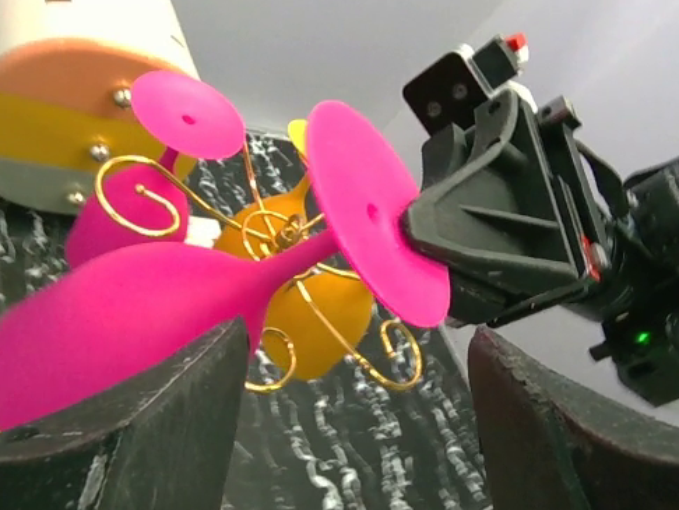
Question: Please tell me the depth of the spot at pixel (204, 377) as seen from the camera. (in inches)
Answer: 4.5 in

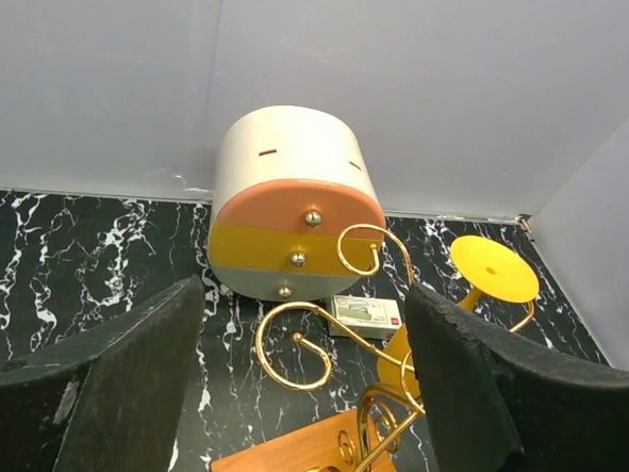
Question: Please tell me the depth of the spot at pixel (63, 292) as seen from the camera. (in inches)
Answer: 22.4 in

